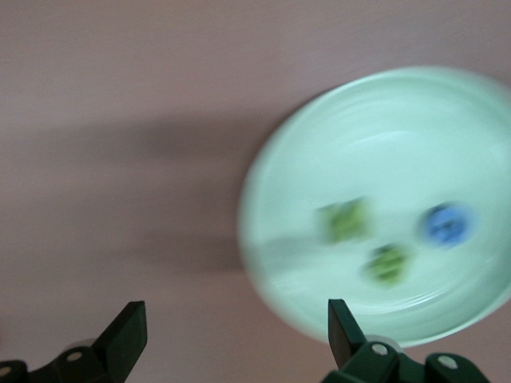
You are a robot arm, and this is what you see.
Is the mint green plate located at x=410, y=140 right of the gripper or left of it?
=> right
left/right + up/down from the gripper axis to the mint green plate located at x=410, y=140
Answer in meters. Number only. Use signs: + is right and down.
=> 0.115, -0.090
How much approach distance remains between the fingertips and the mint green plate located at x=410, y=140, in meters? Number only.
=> 0.054
